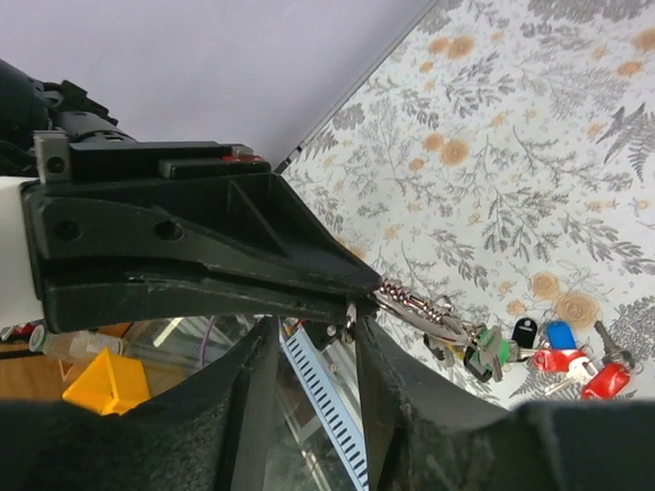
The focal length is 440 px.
Robot, how far forward along the approach axis is the red plastic-headed key located at x=608, y=382 from your fingertips?
About 0.100 m
Do I correct left or right to get aligned with the red plastic-headed key located at x=608, y=382?
Right
Along the approach direction, how far is the blue key located at x=560, y=337 past the fingertips?
About 0.152 m
what's the side-to-side gap from the fingers to the blue key located at x=560, y=337
Right 0.244 m
